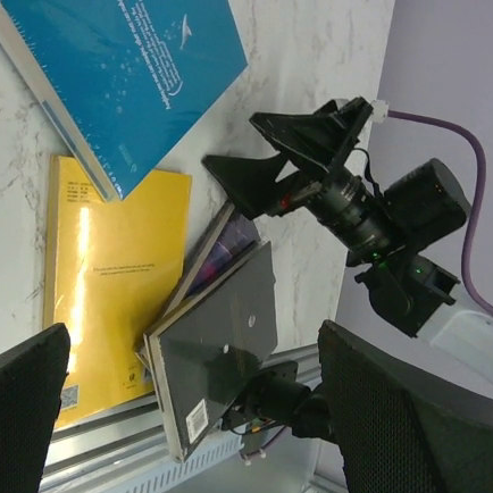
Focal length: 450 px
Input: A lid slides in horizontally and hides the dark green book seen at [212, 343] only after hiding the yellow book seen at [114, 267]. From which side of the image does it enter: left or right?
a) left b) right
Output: a) left
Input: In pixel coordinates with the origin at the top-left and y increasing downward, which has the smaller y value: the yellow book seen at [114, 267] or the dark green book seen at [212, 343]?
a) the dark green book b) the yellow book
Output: b) the yellow book
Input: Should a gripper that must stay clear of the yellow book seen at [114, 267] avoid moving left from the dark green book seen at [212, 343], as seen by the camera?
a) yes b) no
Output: a) yes
